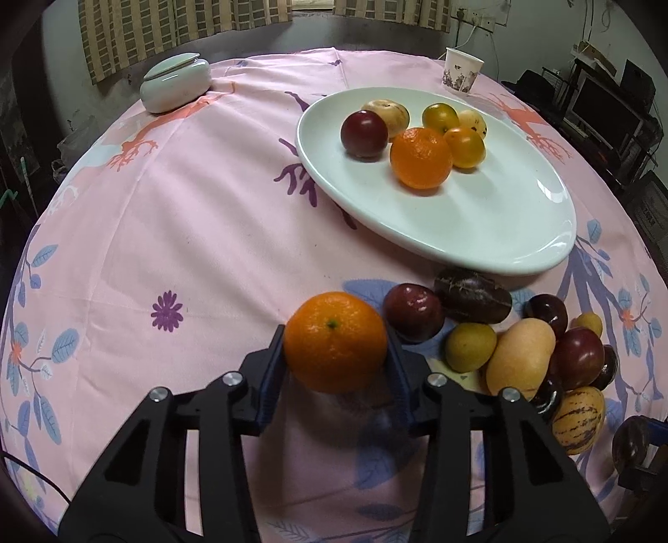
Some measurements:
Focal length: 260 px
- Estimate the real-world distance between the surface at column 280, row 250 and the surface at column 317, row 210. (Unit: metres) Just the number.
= 0.041
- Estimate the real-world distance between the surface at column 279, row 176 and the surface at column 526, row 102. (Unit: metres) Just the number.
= 1.328
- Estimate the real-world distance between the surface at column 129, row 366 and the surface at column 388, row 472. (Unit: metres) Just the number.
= 0.154
